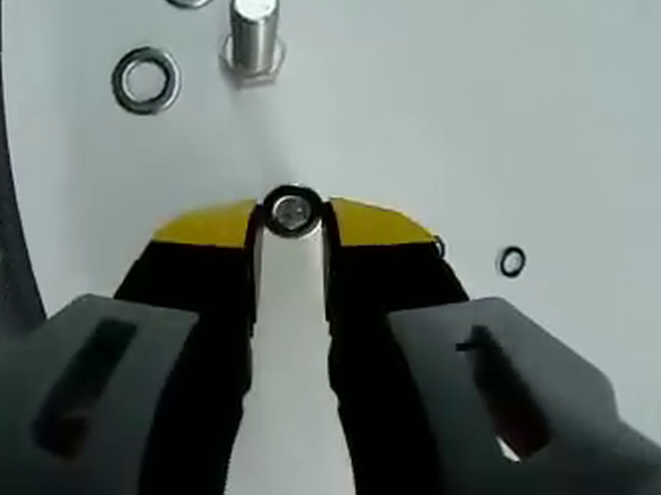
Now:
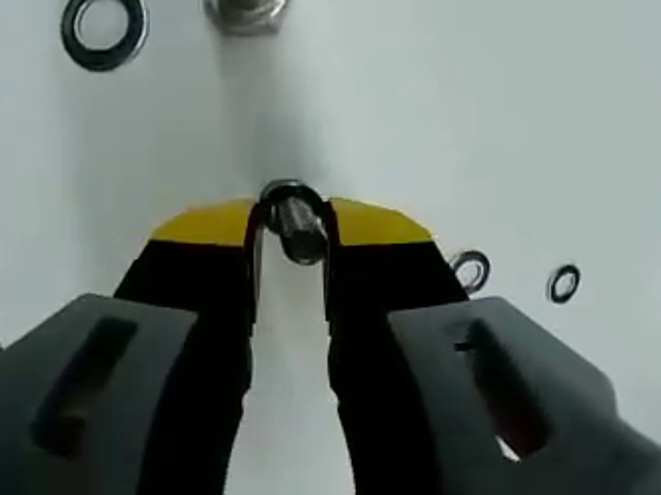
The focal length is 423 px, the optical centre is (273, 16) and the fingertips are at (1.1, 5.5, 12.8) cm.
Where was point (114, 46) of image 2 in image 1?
[155, 97]
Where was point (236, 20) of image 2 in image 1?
[245, 76]
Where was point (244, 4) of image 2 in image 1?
[251, 65]
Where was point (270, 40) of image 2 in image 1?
[271, 89]
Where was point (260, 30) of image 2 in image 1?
[263, 82]
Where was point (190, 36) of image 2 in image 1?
[212, 88]
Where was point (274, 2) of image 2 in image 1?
[272, 62]
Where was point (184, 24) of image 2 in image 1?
[207, 81]
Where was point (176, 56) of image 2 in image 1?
[202, 103]
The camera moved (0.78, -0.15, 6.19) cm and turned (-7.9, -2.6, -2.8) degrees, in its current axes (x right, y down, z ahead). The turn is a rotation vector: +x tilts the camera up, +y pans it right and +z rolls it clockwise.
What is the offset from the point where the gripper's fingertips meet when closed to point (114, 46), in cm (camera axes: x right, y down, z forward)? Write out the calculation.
Match in image 1: (155, 97)
Lens distortion: small
With the camera's turn undone = (155, 97) rotated by (7.9, 2.6, 2.8) degrees = (175, 32)
Shift in x = 175 - 114 = 61 px
Pixels from centre = 175 - 273 = -98 px
Depth = (focal length * move right - pixels from centre * move ahead) / shift = (423 * 0.78 - (-98) * 6.19) / 61 = (329.94 - (-606.62)) / 61 = 936.56 / 61 = 15.4 cm
Right of the camera ~ -6.1 cm
Down from the camera ~ 1.2 cm
Offset = (right, down, depth) - fingertips = (-6.1, 1.2, 15.4) - (1.1, 5.5, 12.8) = (-7.2, -4.3, 2.6) cm
Between the fingers? no
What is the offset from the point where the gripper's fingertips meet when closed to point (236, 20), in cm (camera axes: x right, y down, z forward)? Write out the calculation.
Match in image 1: (245, 76)
Lens distortion: small
With the camera's turn undone = (245, 76) rotated by (7.9, 2.6, 2.8) degrees = (263, 16)
Shift in x = 263 - 236 = 27 px
Pixels from centre = 263 - 273 = -10 px
Depth = (focal length * move right - pixels from centre * move ahead) / shift = (423 * 0.78 - (-10) * 6.19) / 27 = (329.94 - (-61.9)) / 27 = 391.84 / 27 = 14.5 cm
Right of the camera = (x - centre x) * depth / focal length = (236 - 273) * 14.5 / 423 = -1.3 cm
Down from the camera = (y - centre y) * depth / focal length = (20 - 16) * 14.5 / 423 = 0.1 cm
Offset = (right, down, depth) - fingertips = (-1.3, 0.1, 14.5) - (1.1, 5.5, 12.8) = (-2.4, -5.4, 1.7) cm
Between the fingers? no
